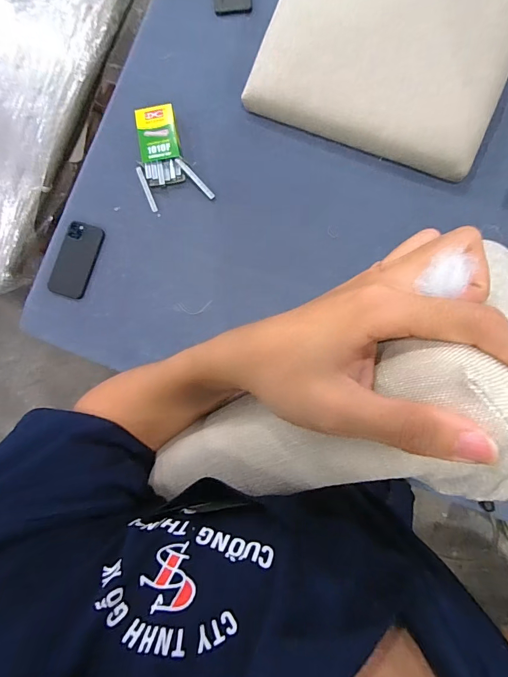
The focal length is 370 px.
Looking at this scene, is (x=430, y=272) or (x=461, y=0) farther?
(x=461, y=0)

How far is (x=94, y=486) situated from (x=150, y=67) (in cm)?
83.2

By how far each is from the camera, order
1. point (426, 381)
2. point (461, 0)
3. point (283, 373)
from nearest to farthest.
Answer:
point (426, 381)
point (283, 373)
point (461, 0)

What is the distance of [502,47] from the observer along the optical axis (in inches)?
23.18

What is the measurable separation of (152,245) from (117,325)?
0.570 feet

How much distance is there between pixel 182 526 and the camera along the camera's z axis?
20.8 centimetres

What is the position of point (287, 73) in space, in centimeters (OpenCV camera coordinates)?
(6.1, -48.7, 64.3)

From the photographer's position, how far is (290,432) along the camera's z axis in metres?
0.212

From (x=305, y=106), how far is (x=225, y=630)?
75.6 cm

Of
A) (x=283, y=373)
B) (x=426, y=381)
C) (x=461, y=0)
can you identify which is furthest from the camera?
(x=461, y=0)

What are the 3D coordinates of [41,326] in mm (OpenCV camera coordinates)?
(-414, -26, 735)

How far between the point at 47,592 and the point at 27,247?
2.708ft

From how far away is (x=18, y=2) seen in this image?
77.9 centimetres

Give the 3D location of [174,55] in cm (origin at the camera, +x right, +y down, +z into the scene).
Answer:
(-16.4, -59.0, 73.9)

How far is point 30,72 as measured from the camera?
784 mm

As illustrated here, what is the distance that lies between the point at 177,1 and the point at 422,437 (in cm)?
98.6

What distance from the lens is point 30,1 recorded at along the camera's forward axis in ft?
2.538

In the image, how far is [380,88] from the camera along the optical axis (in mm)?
617

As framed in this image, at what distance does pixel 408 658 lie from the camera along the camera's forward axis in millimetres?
172

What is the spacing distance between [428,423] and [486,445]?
0.021 meters

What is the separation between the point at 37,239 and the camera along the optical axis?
0.825 meters

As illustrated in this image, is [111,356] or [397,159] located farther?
[111,356]

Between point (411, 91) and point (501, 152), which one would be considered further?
point (501, 152)
